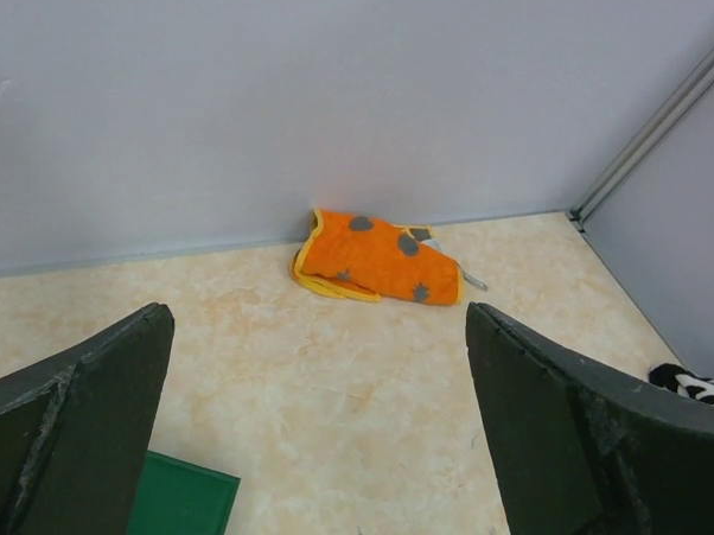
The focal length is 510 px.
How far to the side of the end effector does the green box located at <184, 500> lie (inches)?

4.5 in to the left, approximately.

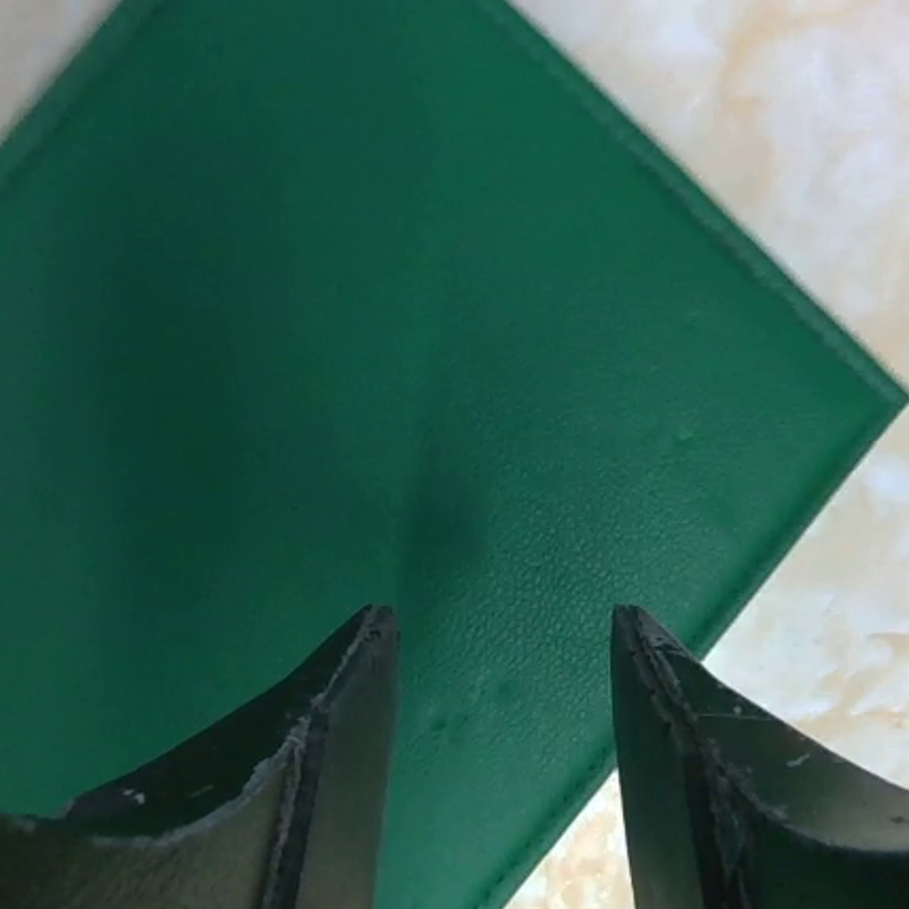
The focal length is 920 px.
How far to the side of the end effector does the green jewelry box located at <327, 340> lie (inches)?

1.3 in to the left, approximately.

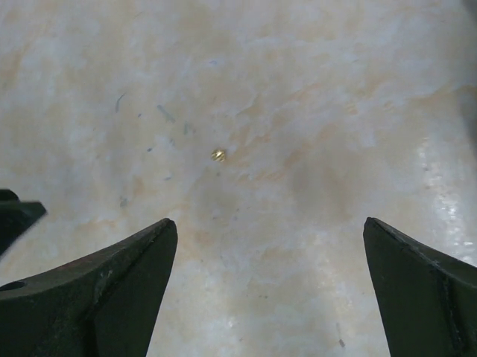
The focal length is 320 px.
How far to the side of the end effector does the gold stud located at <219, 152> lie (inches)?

1.9 in to the left, approximately.

